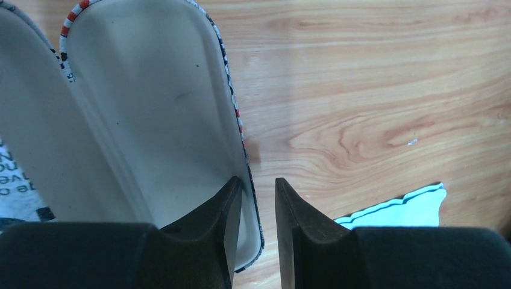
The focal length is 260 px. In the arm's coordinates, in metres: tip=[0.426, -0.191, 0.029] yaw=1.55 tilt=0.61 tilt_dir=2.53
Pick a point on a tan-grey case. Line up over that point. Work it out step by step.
Tan-grey case: pixel (150, 120)
Going straight down, the gripper lands at: (250, 168)
Error right in the image ≈ -0.054 m
Error up in the image ≈ 0.036 m
Image right, in the arm's axes = (cos(yaw), sin(yaw)) = (cos(1.55), sin(1.55)) = (0.021, 1.000)
Image up, in the arm's axes = (-sin(yaw), cos(yaw)) = (-1.000, 0.021)
Move = error right × image right + error up × image up = -0.054 × (0.021, 1.000) + 0.036 × (-1.000, 0.021) = (-0.037, -0.053) m
Goal = tip + move = (0.426, -0.191) + (-0.037, -0.053) = (0.389, -0.244) m
Length of the move = √((-0.037)² + (-0.053)²) = 0.065 m
Lined up before the move (within 0.02 m)? 0.065 ≥ 0.02, so no
